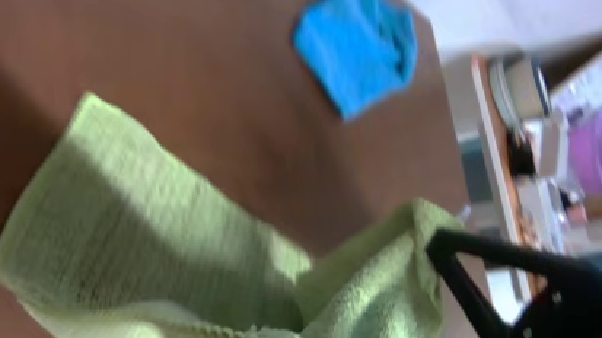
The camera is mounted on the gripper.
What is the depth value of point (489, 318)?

0.234 meters.

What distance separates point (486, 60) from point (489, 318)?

1.109 meters.

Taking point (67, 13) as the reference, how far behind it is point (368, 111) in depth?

0.319 meters.

